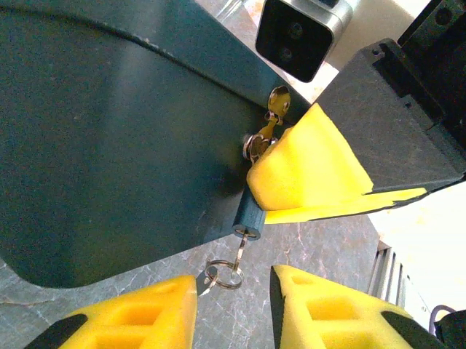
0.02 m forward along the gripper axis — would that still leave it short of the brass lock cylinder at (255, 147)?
Yes.
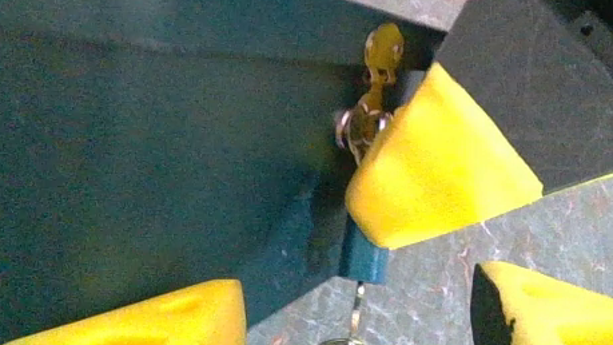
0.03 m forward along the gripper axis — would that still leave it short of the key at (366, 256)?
No.
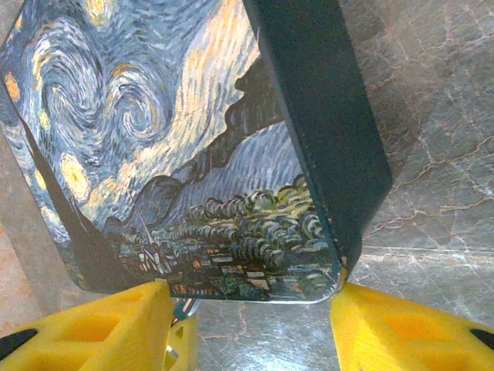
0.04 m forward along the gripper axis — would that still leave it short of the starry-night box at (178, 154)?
No.
